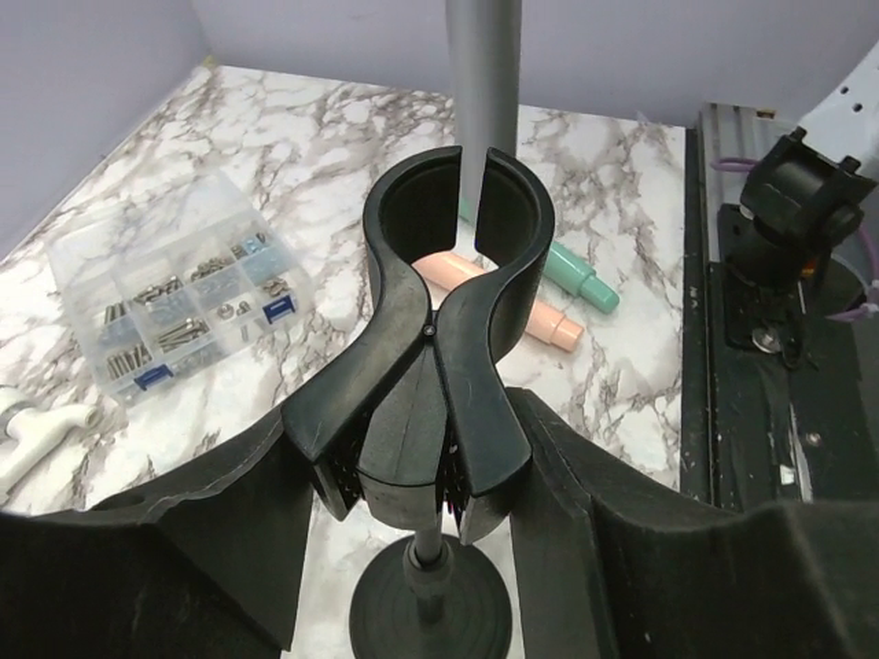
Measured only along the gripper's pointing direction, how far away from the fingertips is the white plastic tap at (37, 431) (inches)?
5.3

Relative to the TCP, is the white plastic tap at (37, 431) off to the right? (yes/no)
no

